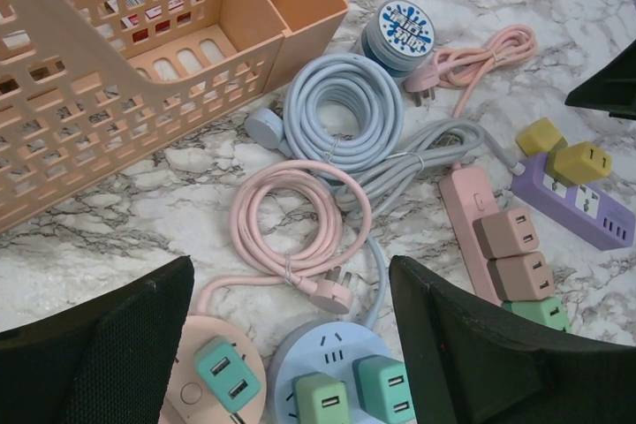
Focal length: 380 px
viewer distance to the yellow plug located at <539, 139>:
44.0 cm.
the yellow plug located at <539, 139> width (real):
4.6 cm.
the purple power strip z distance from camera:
43.0 cm.
